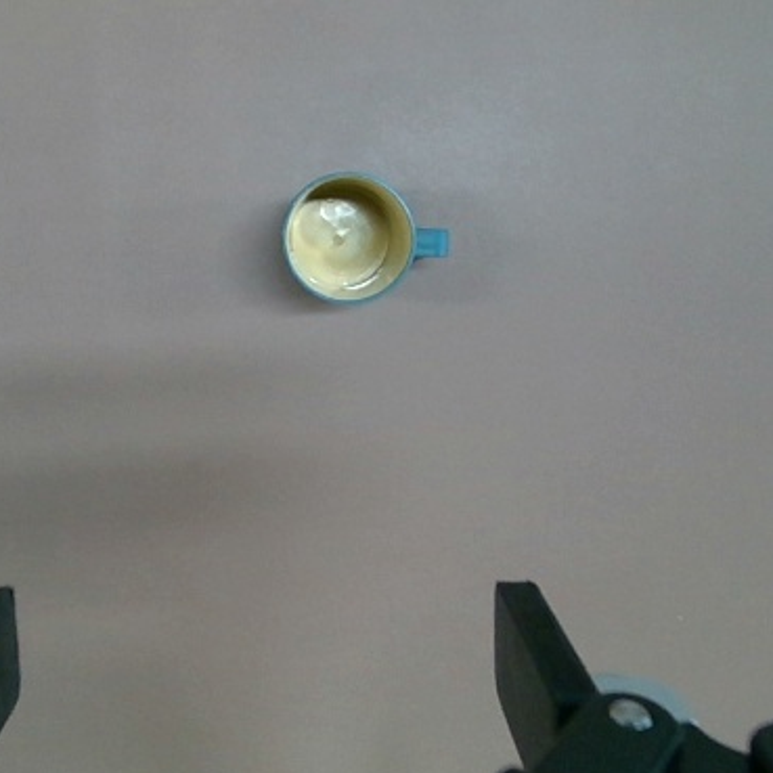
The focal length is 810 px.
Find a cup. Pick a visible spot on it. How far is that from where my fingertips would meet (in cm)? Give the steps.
Where the fingertips would meet: at (257, 598), depth ≈ 16.4 cm
Cup: at (355, 241), depth ≈ 59.3 cm
Forward = object depth - fingertip depth = 59.3 - 16.4 = 42.9 cm
Right of the fingertips ≈ 4.3 cm
Down from the fingertips ≈ -10.4 cm
Distance = √(forward² + right² + down²) = √(42.9² + 4.3² + (-10.4)²) = 44.4 cm
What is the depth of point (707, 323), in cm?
60.6
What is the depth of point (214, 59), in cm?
58.4
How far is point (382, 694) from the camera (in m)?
0.624
